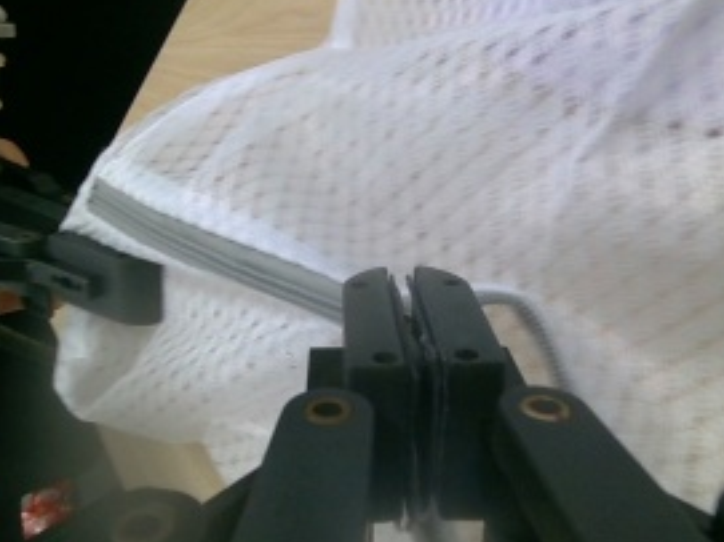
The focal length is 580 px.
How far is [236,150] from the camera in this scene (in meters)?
0.165

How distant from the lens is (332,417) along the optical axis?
0.070 metres

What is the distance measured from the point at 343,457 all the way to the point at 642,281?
0.304ft

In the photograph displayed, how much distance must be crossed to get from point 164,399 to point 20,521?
60.92 inches

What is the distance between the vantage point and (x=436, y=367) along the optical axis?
7.8 centimetres

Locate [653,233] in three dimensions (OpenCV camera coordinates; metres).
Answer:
(0.061, -0.008, 0.123)

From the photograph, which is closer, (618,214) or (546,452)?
(546,452)

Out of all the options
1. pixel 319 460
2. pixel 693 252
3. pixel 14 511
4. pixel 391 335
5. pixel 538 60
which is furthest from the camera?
pixel 14 511

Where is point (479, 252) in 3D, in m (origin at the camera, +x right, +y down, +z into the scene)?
(0.030, -0.005, 0.151)

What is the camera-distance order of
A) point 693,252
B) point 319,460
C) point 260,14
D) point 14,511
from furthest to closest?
1. point 14,511
2. point 260,14
3. point 693,252
4. point 319,460

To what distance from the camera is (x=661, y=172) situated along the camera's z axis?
123 millimetres

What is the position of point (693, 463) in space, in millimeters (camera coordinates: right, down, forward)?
(66, 38, 115)

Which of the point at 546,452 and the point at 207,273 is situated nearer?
the point at 546,452

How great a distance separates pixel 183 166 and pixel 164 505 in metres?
0.125

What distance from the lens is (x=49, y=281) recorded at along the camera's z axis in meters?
0.156

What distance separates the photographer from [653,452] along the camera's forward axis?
0.120 m

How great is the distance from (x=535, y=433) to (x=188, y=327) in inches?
4.70

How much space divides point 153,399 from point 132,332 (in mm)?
22

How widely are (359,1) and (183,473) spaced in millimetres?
200

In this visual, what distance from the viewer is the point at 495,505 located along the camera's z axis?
0.073 metres

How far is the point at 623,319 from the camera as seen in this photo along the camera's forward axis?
0.130m

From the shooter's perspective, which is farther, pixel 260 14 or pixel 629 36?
pixel 260 14

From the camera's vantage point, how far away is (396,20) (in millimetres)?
205
